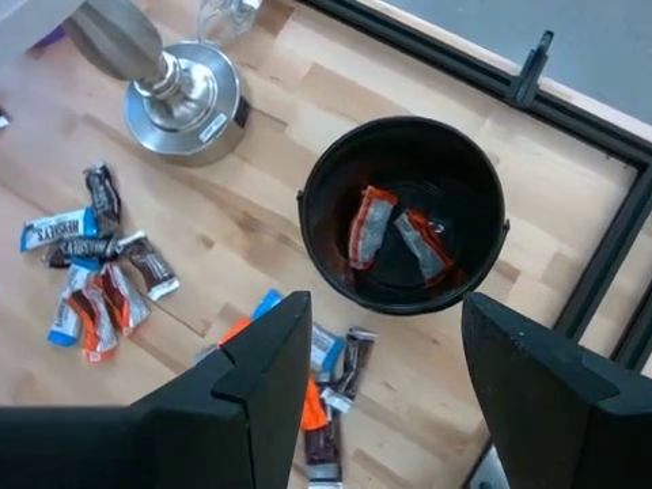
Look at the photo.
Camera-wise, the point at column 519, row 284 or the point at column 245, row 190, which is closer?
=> The point at column 519, row 284
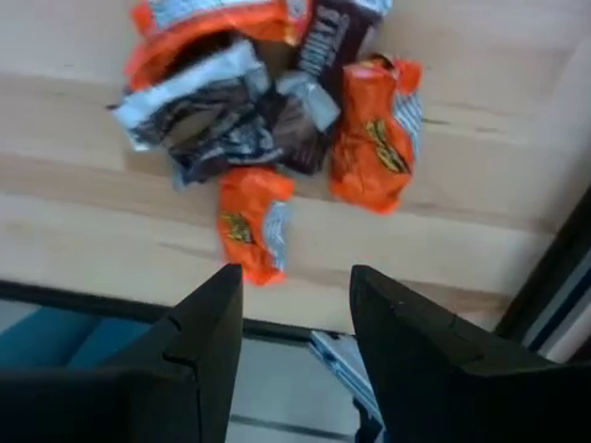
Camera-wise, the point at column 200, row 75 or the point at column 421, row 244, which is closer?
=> The point at column 200, row 75
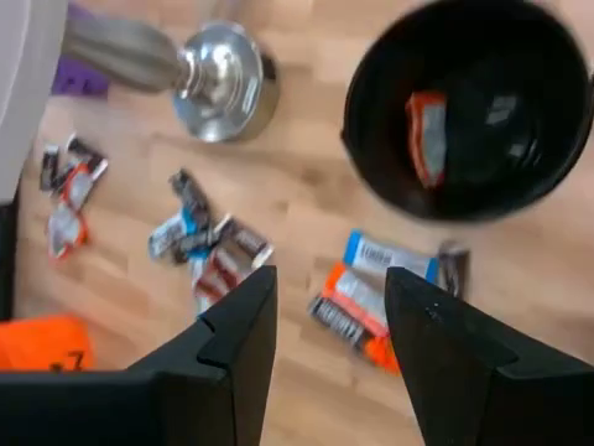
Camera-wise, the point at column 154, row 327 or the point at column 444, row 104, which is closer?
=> The point at column 444, row 104
